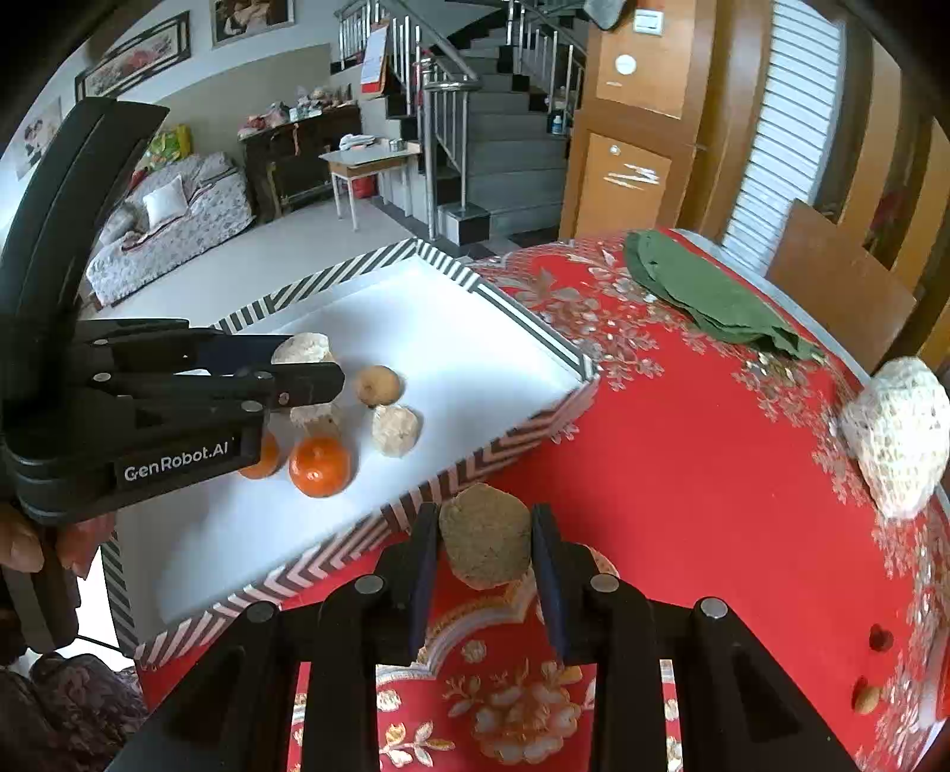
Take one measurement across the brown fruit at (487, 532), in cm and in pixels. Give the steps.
Physical span ≈ 3.4 cm
Edges: (476, 484), (500, 585)
Apparent span = √((500 - 476)² + (585 - 484)²) = 104 px
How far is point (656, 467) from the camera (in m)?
0.213
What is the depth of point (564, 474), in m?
0.210
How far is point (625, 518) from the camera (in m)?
0.193
